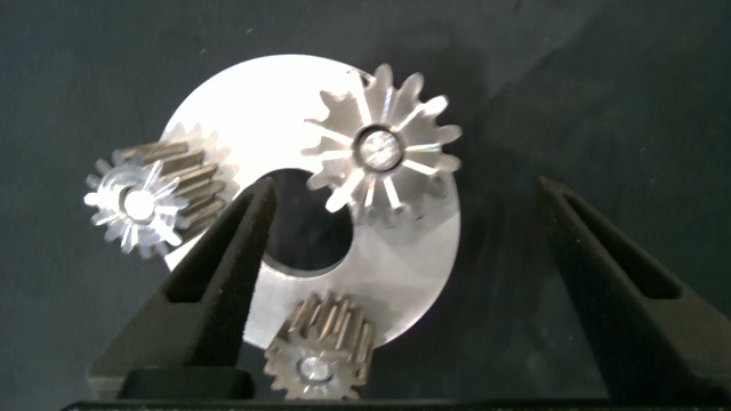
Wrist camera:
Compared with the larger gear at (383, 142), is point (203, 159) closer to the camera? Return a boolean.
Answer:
False
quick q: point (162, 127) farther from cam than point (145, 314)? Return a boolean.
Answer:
True
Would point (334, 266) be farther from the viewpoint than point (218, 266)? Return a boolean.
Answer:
True
